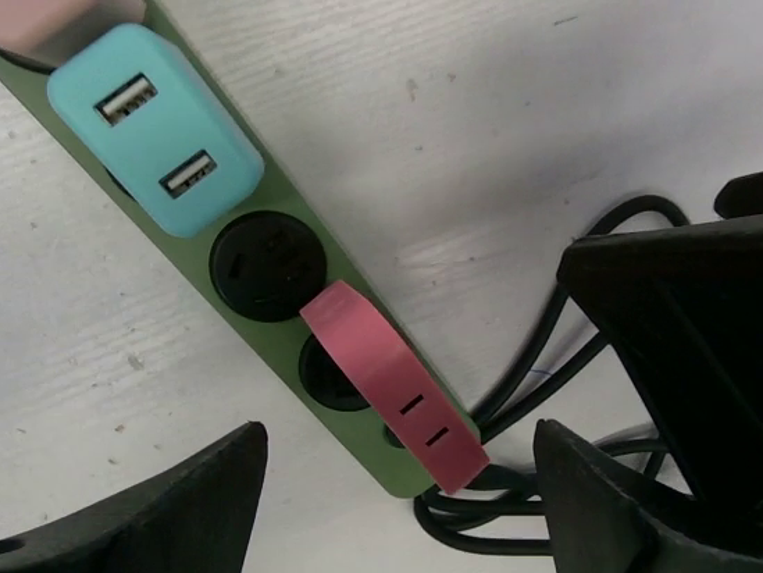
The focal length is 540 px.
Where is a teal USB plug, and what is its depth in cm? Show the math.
Pixel: (131, 96)
Edge pixels: (107, 168), (208, 89)
Span in pixels = √((208 - 107)² + (168 - 89)²) = 128 px
Actual span ≈ 2.7 cm
Distance from the camera = focal length × actual span / span in pixels = 540 × 2.7 / 128 = 11.4 cm
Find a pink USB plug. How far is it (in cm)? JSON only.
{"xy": [371, 353], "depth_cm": 13.3}
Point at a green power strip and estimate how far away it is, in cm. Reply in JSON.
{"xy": [278, 341], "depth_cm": 18.6}
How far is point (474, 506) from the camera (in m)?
0.250
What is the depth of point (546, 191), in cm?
22.0
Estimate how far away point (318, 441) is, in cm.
23.5
